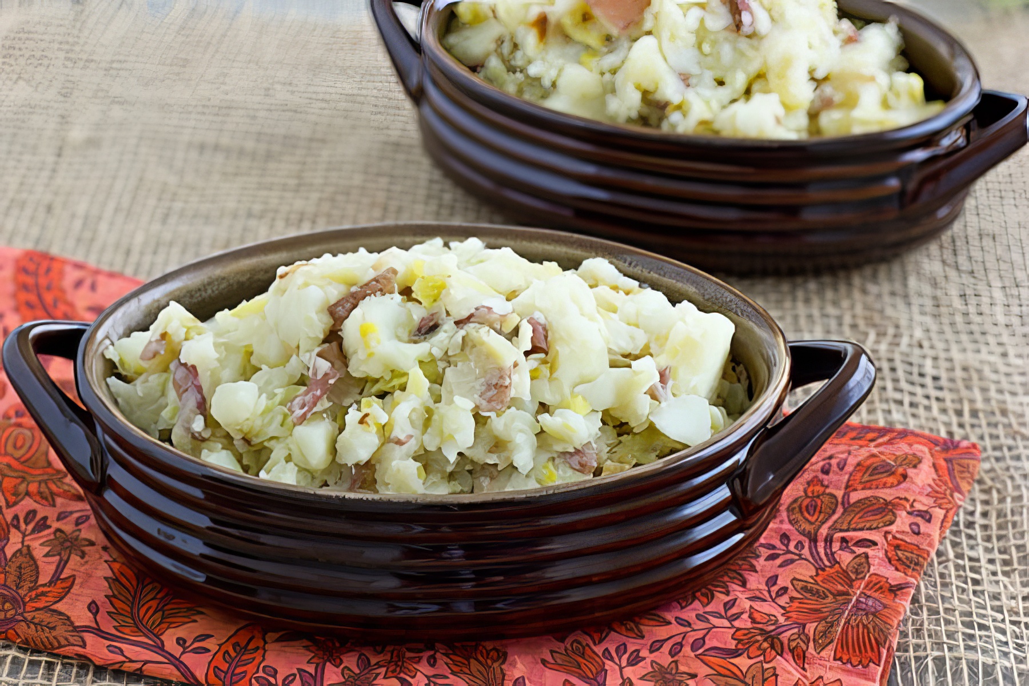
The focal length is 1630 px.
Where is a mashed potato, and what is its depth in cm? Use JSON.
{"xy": [433, 373], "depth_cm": 38.2}
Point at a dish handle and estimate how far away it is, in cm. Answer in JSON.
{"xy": [806, 419], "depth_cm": 37.9}
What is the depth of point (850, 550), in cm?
41.6
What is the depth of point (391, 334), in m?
0.382
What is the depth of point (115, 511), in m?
0.380
